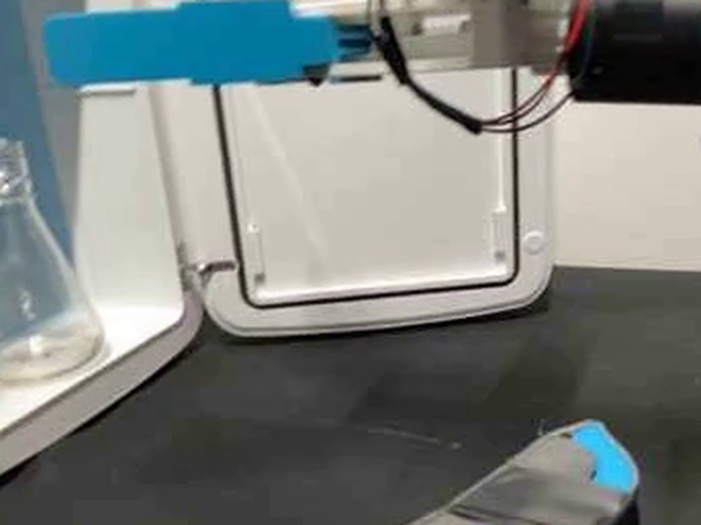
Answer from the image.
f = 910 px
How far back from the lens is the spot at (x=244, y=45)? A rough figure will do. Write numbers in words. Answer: Thirty-nine centimetres
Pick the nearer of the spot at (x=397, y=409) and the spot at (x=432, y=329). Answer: The spot at (x=397, y=409)
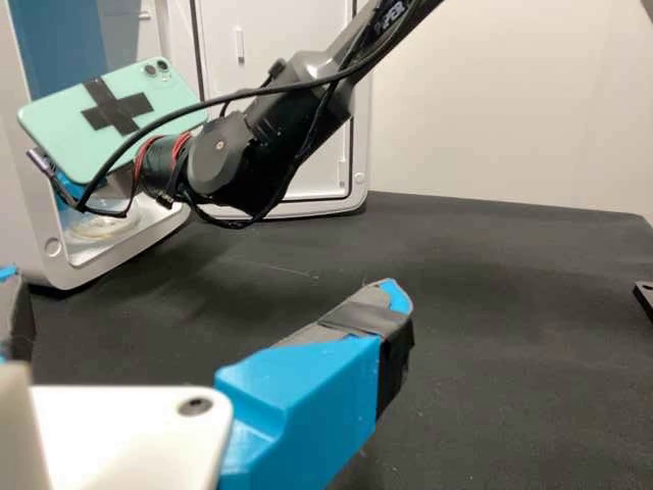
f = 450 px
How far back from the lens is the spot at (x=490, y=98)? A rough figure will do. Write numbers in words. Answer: Seventy-six centimetres
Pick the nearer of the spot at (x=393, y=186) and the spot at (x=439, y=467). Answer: The spot at (x=439, y=467)
